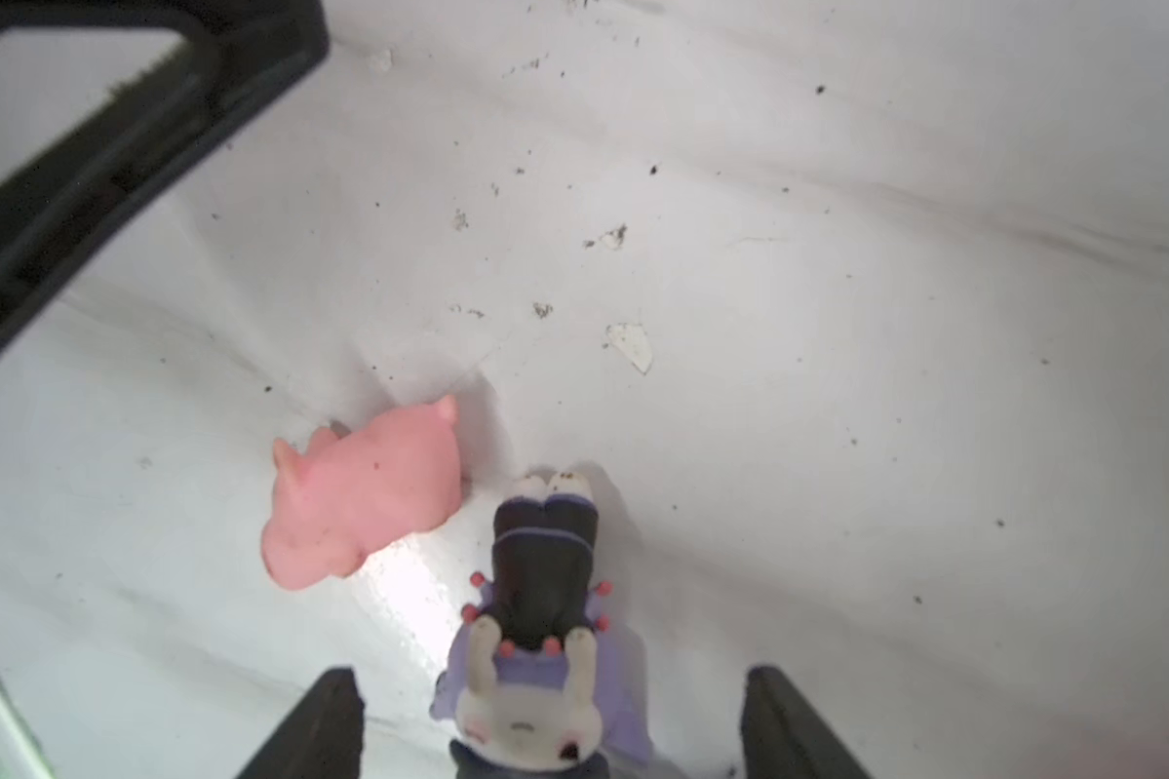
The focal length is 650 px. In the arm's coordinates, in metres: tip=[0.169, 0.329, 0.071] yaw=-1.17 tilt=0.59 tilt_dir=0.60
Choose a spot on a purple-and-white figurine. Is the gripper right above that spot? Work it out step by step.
Purple-and-white figurine: at (541, 680)
Where the gripper would land: (558, 635)
Error right in the image ≈ -0.003 m
Error up in the image ≈ -0.007 m
Image right, in the arm's axes = (cos(yaw), sin(yaw)) = (cos(-1.17), sin(-1.17)) = (0.390, -0.921)
Image up, in the arm's axes = (-sin(yaw), cos(yaw)) = (0.921, 0.390)
Move = error right × image right + error up × image up = -0.003 × (0.390, -0.921) + (-0.007) × (0.921, 0.390) = (-0.008, 0.000) m
Goal = tip + move = (0.169, 0.329) + (-0.008, 0.000) = (0.161, 0.329) m
Length of the move = √((-0.008)² + 0.000²) = 0.008 m
Lined up (within 0.02 m)? 0.008 < 0.02, so yes
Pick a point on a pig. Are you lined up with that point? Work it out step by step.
Pig: at (358, 496)
Where the gripper would land: (558, 635)
Error right in the image ≈ -0.040 m
Error up in the image ≈ 0.023 m
Image right, in the arm's axes = (cos(yaw), sin(yaw)) = (cos(-1.17), sin(-1.17)) = (0.390, -0.921)
Image up, in the arm's axes = (-sin(yaw), cos(yaw)) = (0.921, 0.390)
Move = error right × image right + error up × image up = -0.040 × (0.390, -0.921) + 0.023 × (0.921, 0.390) = (0.006, 0.046) m
Goal = tip + move = (0.169, 0.329) + (0.006, 0.046) = (0.175, 0.375) m
Length of the move = √(0.006² + 0.046²) = 0.046 m
Lined up (within 0.02 m)? 0.046 ≥ 0.02, so no
